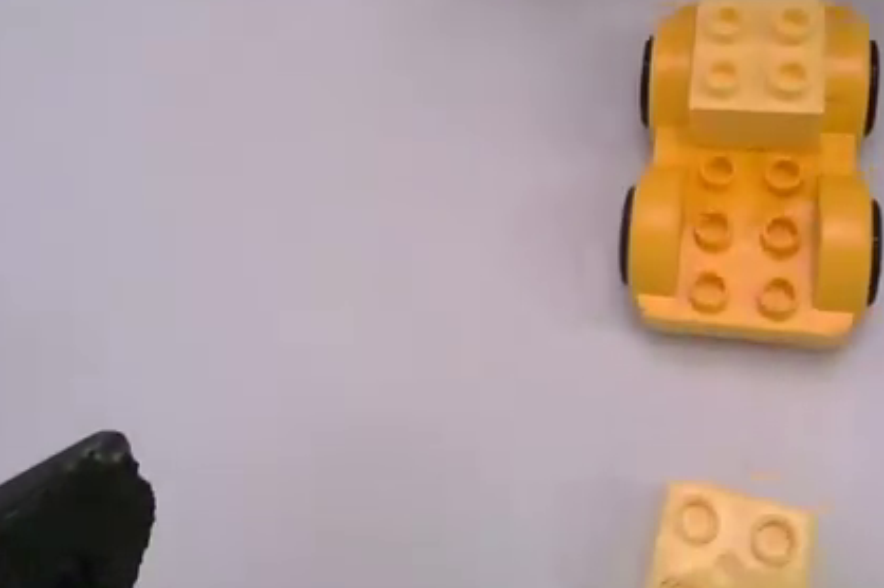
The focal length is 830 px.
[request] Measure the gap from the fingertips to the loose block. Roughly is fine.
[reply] 10 centimeters
